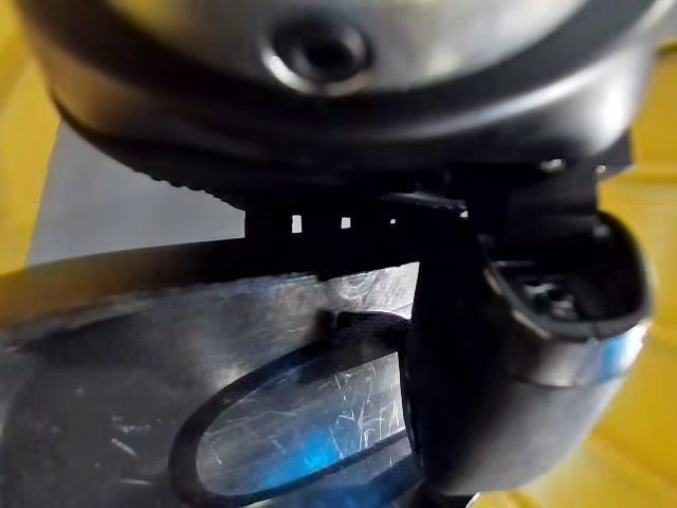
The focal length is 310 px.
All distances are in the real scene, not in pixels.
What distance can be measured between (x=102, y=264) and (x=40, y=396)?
0.105 ft

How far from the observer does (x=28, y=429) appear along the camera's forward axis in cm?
7.1

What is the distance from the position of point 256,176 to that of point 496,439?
7.2cm

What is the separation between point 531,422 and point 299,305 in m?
0.06

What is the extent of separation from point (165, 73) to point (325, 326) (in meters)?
0.08

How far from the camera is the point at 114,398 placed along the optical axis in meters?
0.08

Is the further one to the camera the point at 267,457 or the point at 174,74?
the point at 267,457

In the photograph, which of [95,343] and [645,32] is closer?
[645,32]

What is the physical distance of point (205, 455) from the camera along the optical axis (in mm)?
98

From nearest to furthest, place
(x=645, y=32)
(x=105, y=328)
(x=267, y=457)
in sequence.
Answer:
1. (x=645, y=32)
2. (x=105, y=328)
3. (x=267, y=457)

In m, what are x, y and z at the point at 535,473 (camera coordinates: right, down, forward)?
(0.042, 0.047, 0.072)

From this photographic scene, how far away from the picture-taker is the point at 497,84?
0.04 m

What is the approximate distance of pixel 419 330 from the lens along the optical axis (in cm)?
8.4

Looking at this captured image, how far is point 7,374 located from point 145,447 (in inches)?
1.49

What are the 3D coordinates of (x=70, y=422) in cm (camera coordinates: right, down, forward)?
(-6.8, 3.7, 7.5)

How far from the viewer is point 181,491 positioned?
3.88 inches

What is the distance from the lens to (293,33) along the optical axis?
0.134 feet

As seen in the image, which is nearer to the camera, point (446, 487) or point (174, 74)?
point (174, 74)

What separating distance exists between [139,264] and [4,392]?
37mm

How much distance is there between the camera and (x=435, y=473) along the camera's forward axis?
84 millimetres

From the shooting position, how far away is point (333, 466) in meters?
0.13

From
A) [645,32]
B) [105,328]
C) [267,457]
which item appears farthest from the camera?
[267,457]

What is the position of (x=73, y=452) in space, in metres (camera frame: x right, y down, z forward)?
(-0.069, 0.045, 0.078)
